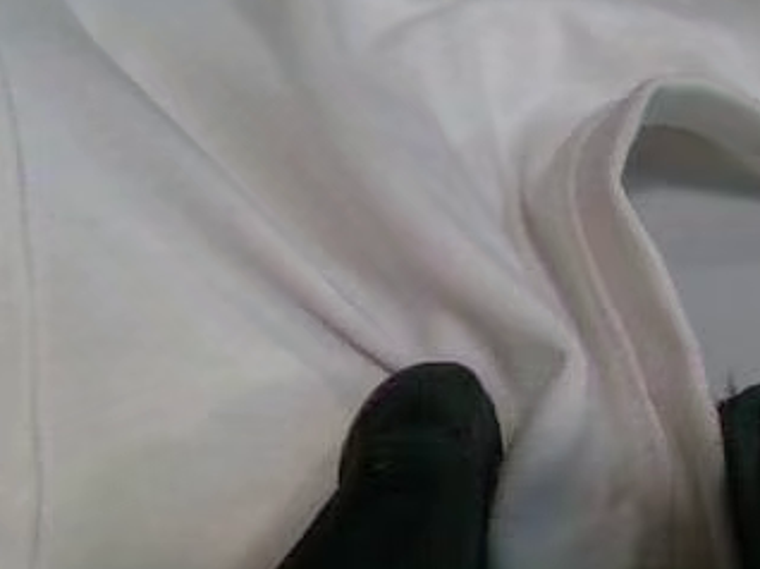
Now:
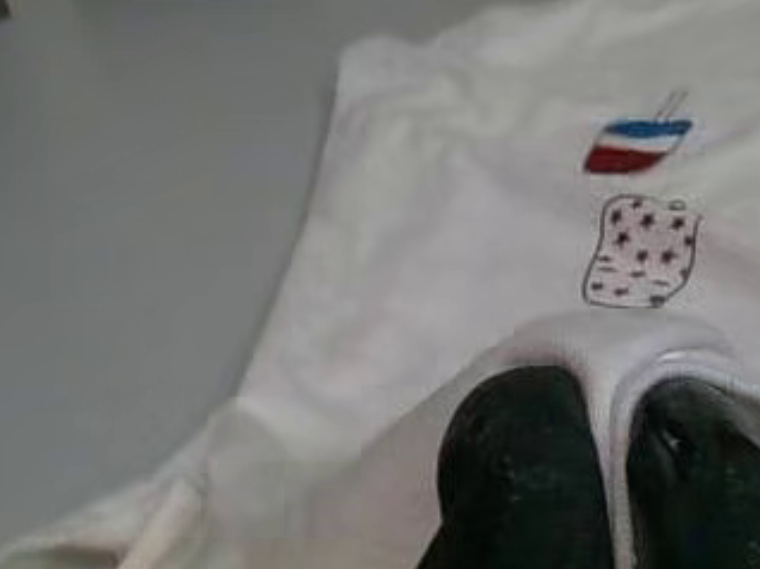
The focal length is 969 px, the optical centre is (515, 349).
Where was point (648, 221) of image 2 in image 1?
out of view
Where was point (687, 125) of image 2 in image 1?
out of view
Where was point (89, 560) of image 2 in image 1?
out of view
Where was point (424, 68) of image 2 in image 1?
out of view
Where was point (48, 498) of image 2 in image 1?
out of view
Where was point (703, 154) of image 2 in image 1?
out of view
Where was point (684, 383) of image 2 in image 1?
on the gripper
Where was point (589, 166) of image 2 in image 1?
out of view
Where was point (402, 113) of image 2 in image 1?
out of view
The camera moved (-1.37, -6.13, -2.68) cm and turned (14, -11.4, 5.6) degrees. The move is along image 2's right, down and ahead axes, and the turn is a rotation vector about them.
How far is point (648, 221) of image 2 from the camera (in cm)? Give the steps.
In image 1: out of view, so can't triangulate
Depth by eye ≈ 32.9 cm
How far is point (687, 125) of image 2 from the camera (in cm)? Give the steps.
In image 1: out of view, so can't triangulate
Depth by eye ≈ 39.2 cm
